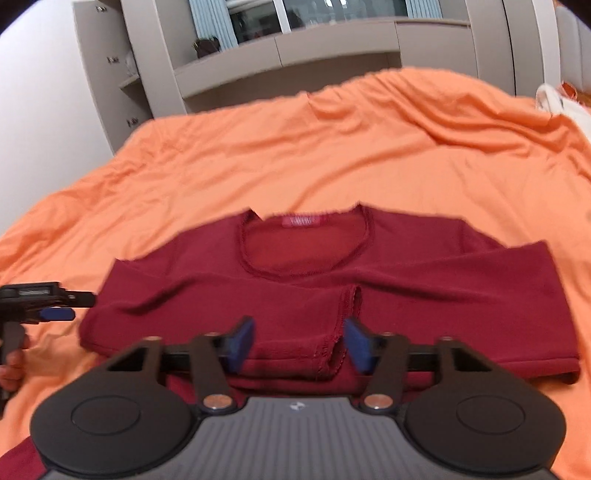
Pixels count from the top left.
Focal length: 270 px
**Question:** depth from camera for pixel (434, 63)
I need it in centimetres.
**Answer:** 111.1 cm

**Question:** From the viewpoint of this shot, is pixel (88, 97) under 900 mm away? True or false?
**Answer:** false

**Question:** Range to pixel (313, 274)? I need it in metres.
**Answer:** 0.262 m

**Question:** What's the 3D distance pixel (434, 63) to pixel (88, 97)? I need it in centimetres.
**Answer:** 221.4 cm

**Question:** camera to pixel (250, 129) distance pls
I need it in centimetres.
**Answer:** 74.1 cm

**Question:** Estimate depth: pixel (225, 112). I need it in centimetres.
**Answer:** 93.3 cm

